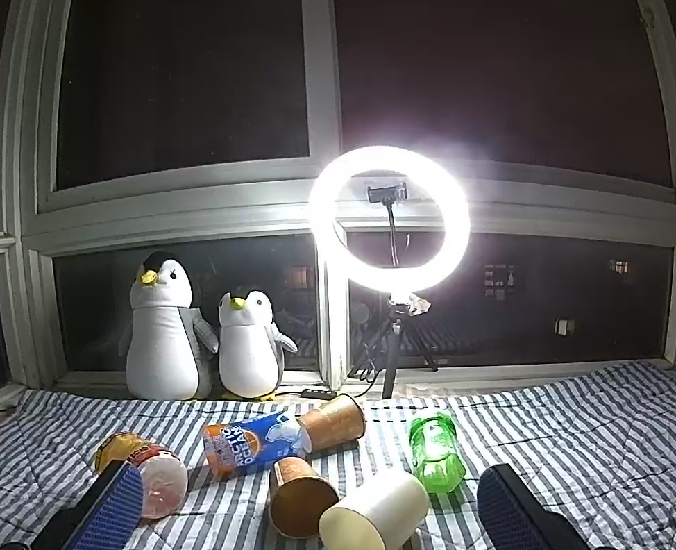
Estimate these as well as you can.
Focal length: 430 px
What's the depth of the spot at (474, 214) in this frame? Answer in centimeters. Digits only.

83.9

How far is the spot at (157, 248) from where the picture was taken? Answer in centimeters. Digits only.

89.0

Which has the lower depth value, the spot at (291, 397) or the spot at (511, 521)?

spot at (511, 521)

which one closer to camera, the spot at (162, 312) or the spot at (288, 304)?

spot at (162, 312)

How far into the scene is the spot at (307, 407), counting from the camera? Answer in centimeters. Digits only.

72.9

